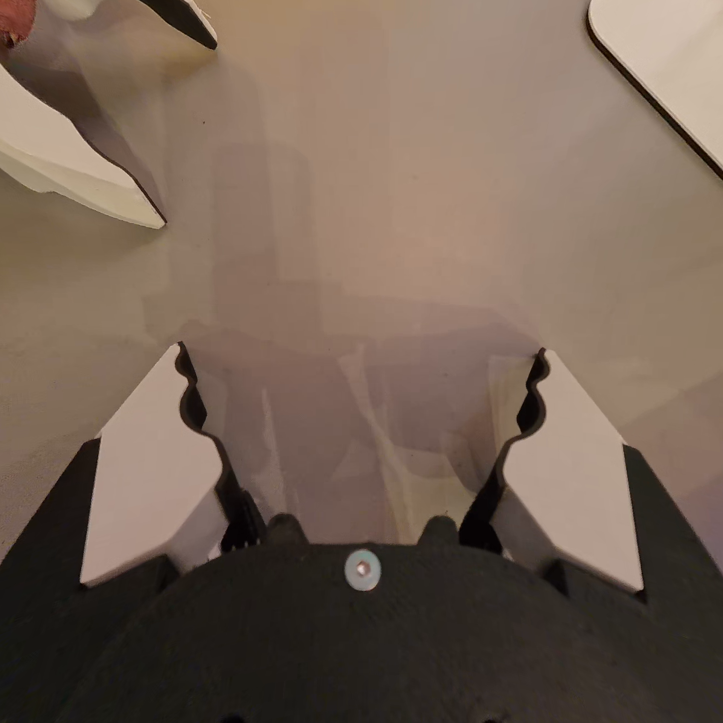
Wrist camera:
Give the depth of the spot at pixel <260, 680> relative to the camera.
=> It's about 3.9 cm away.
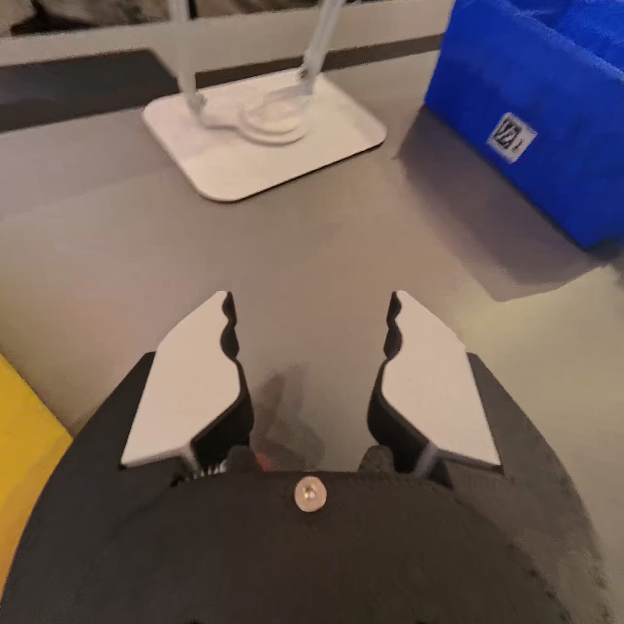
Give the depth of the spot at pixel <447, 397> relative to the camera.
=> It's about 7.2 cm away.
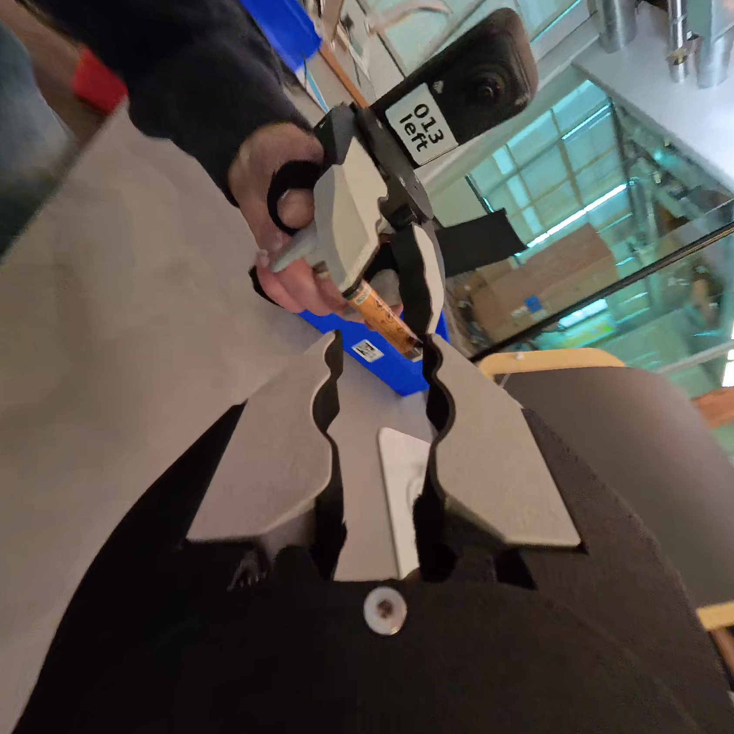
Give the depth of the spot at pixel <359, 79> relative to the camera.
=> It's about 178.9 cm away.
